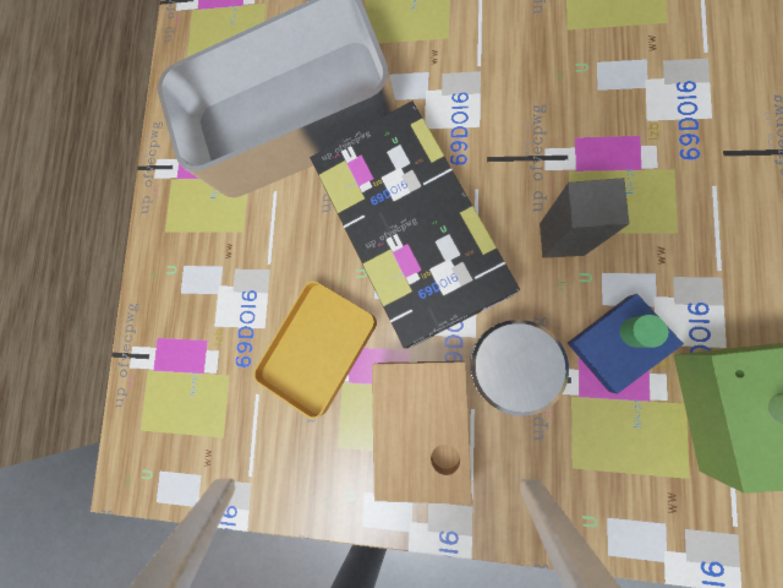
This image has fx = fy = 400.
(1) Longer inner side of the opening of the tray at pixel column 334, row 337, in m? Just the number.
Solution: 0.12
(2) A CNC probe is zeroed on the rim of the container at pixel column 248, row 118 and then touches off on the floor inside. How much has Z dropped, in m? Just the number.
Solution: 0.06
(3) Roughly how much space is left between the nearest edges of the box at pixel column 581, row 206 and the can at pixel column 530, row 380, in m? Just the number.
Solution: 0.07
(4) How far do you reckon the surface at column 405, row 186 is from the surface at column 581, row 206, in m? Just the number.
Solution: 0.16
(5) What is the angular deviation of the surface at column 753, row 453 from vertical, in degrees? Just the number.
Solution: 90
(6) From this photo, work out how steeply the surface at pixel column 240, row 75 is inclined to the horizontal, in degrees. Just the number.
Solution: 90
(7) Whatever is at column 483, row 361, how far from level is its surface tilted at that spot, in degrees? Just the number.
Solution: 0
